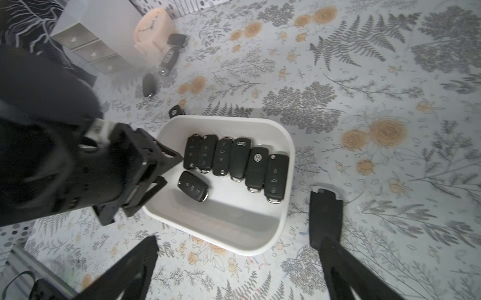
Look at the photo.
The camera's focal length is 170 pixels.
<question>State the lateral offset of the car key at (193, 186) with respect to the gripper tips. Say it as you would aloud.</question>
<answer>left eighty-three millimetres</answer>
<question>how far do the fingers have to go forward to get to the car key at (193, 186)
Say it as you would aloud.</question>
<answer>one hundred eighty-two millimetres</answer>
